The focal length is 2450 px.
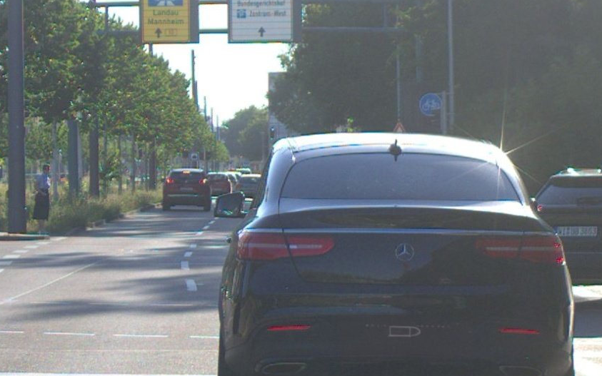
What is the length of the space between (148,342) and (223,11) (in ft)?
182

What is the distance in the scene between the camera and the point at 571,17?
67255 millimetres

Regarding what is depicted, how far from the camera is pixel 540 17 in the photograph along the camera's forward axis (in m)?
66.9

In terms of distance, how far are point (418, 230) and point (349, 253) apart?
38 cm

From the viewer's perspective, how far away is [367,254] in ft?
42.7

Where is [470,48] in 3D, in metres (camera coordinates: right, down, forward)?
(4.81, -3.92, 69.82)

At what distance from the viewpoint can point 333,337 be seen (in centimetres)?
1270

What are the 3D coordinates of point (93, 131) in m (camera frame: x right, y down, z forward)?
(-6.57, -1.78, 77.50)

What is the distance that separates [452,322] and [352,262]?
2.04 feet

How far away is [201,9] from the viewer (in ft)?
253

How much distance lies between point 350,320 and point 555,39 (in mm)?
54628

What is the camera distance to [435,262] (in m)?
12.8

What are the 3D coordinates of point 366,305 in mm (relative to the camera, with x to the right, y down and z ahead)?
(344, 618, 12923)

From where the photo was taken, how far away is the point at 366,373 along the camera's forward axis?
1295 centimetres

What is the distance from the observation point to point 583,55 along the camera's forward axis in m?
60.6

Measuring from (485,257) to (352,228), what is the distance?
28.2 inches

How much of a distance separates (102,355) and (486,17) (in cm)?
4982

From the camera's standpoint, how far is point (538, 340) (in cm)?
1290
